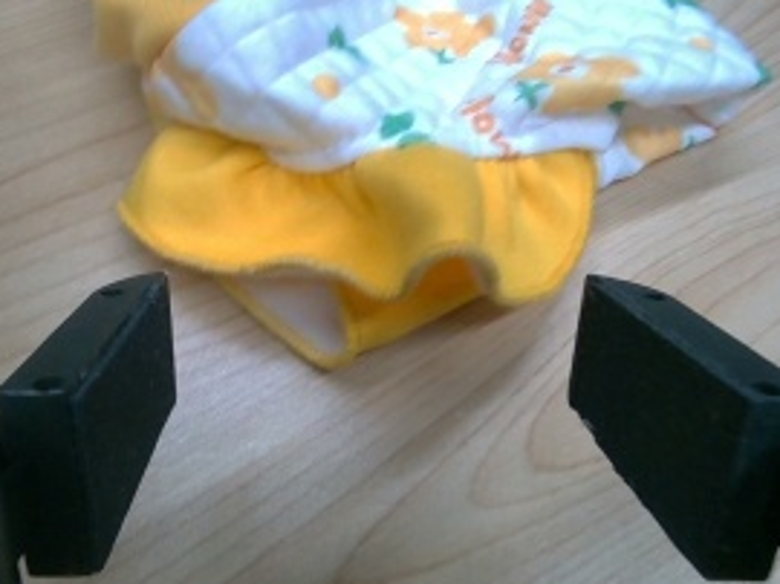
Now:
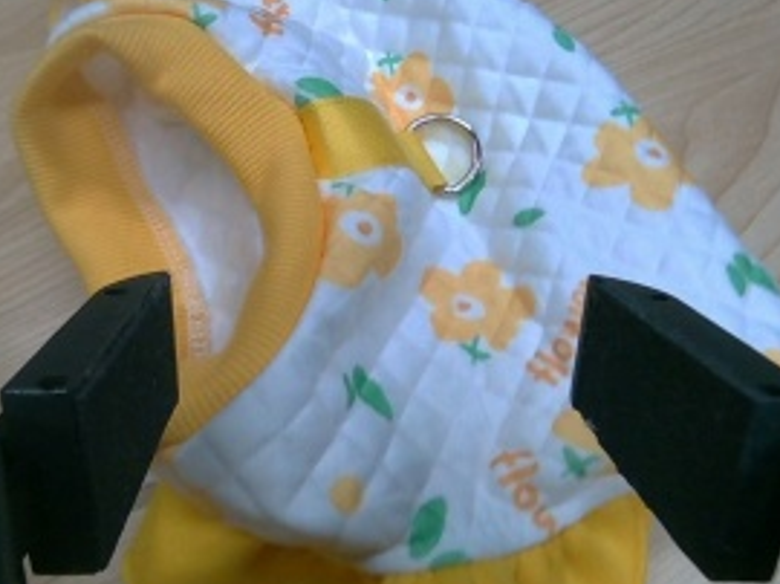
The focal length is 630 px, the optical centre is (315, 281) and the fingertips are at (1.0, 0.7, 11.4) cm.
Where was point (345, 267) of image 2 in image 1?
out of view
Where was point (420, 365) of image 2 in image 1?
[394, 55]
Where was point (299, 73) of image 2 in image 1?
out of view
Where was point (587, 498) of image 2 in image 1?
[539, 141]
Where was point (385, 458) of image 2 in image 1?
[361, 80]
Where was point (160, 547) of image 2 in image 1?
[154, 169]
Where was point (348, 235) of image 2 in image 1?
out of view
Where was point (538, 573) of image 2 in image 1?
[495, 182]
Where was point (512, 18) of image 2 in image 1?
out of view
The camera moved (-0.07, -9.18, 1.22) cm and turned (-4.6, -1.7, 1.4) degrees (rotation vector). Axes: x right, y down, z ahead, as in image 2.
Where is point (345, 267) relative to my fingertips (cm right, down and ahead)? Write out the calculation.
In image 1: out of view, so can't triangulate
Depth ≈ 13.2 cm
Right of the camera = (x - centre x) × depth / focal length = (345 - 315) × 13.2 / 630 = 0.6 cm
Down from the camera = (y - centre y) × depth / focal length = (267 - 281) × 13.2 / 630 = -0.3 cm
From the fingertips = (right, down, depth) - fingertips = (0.6, -0.3, 13.2) - (1.0, 0.7, 11.4) = (-0.4, -1.0, 1.8) cm
If I closed now, would that point be between the fingertips? no
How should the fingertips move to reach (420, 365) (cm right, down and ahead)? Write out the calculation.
In image 1: (394, 55)
Lens distortion: small
Without the rotation = (394, 55) rotated by (4.6, 1.7, -1.4) degrees = (410, -7)
Parallax in y = -7 - 365 = -372 px
Pixels from centre = -7 - 281 = -288 px
Depth = (focal length × move down - pixels from centre × move ahead) / parallax = (630 × (-9.18) - (-288) × 1.22) / (-372) = (-5783.4 - (-351.36)) / (-372) = -5432.04 / (-372) = 14.6 cm
Right of the camera = (x - centre x) × depth / focal length = (420 - 315) × 14.6 / 630 = 2.4 cm
Down from the camera = (y - centre y) × depth / focal length = (365 - 281) × 14.6 / 630 = 1.9 cm
From the fingertips = (right, down, depth) - fingertips = (2.4, 1.9, 14.6) - (1.0, 0.7, 11.4) = (1.4, 1.2, 3.2) cm
If I closed now, would that point be between the fingertips? no
